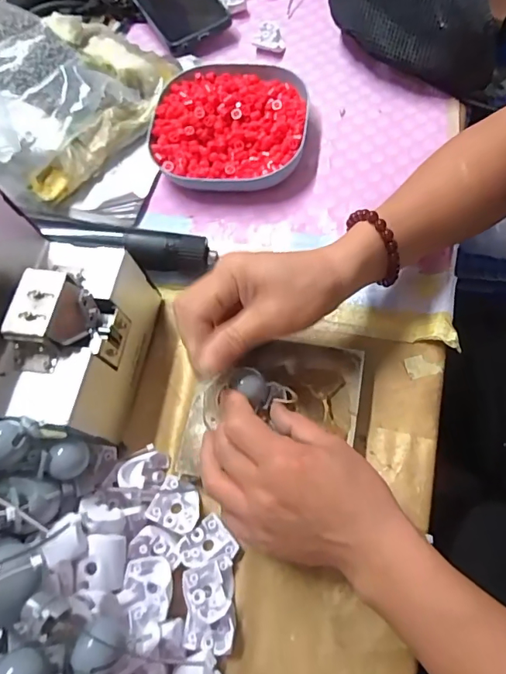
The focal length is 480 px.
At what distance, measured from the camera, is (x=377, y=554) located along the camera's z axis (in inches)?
9.67

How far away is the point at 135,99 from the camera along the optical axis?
465 mm

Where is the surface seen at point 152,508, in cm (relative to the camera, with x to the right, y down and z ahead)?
(-6.2, 11.2, 33.2)

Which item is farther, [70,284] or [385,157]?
[385,157]

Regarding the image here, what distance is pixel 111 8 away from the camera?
1.792 ft

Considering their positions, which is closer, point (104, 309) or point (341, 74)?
point (104, 309)

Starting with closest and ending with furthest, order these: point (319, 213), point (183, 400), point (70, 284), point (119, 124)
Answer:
point (70, 284) → point (183, 400) → point (319, 213) → point (119, 124)

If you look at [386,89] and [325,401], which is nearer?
[325,401]

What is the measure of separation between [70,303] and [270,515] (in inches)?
6.98

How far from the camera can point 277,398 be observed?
1.045 ft

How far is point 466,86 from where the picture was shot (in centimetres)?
42.9

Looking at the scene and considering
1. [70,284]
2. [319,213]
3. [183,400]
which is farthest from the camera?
[319,213]

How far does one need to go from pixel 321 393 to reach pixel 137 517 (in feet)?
0.475

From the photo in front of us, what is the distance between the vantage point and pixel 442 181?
32.1 centimetres

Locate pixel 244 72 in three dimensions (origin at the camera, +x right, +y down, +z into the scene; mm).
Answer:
(-5, -263, 467)

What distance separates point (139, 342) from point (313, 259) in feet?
0.530

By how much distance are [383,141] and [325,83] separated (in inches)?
3.94

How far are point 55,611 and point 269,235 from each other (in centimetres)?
29.8

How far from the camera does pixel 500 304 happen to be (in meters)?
0.766

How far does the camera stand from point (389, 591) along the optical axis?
0.798 feet

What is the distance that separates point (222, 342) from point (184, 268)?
0.141m

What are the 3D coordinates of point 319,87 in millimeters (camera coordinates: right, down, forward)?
(72, -260, 477)

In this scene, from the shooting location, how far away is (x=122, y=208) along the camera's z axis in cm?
44.4
